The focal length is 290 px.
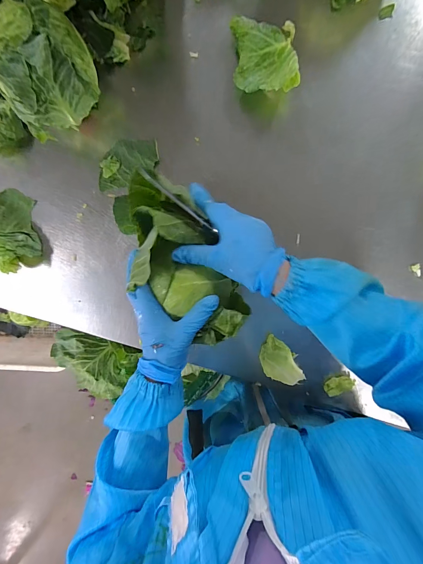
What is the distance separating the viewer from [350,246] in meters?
0.46

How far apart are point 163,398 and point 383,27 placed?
2.015 feet

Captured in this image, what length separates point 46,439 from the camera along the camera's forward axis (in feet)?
4.77

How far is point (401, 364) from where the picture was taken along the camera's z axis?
287 mm

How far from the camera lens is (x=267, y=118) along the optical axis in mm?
460

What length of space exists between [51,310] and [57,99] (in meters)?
0.33

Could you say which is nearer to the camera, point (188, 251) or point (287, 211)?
point (188, 251)

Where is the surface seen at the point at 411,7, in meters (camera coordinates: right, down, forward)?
(0.295, -0.404, 0.430)

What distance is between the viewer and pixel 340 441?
239 mm

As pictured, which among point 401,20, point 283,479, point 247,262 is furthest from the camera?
point 401,20

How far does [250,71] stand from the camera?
1.447 feet

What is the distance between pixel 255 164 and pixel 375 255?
23.7 centimetres

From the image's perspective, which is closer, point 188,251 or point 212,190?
point 188,251

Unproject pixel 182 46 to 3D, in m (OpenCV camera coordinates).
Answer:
(-0.047, -0.379, 0.469)

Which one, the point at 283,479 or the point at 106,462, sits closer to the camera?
the point at 283,479

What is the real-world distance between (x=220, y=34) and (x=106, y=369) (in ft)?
2.14

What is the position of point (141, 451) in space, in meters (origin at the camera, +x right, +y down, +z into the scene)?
(-0.084, 0.203, 0.348)

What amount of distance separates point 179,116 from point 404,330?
1.452ft

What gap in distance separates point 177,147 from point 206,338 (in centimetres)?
31.2

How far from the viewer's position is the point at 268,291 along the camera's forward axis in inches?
12.89

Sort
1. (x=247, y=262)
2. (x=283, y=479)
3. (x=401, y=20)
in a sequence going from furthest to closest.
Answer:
(x=401, y=20), (x=247, y=262), (x=283, y=479)

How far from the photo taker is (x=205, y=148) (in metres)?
0.47

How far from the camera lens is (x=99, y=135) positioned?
48.8 cm
